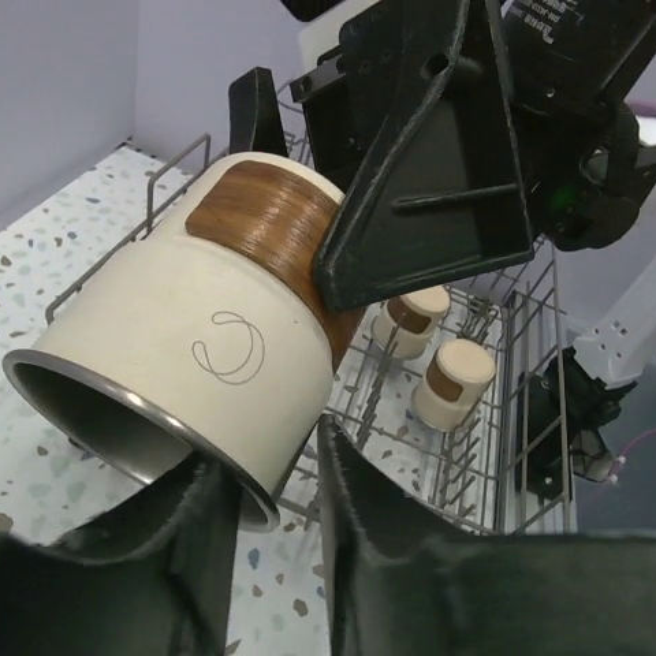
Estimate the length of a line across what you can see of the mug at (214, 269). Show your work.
Physical size ≈ 10.0 cm
Opposite edges: (126, 473), (265, 154)
Size in pixels = √((265 − 126)² + (473 − 154)²) = 348 px
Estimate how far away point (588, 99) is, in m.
0.237
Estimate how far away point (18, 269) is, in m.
0.663
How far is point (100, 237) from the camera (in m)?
0.743
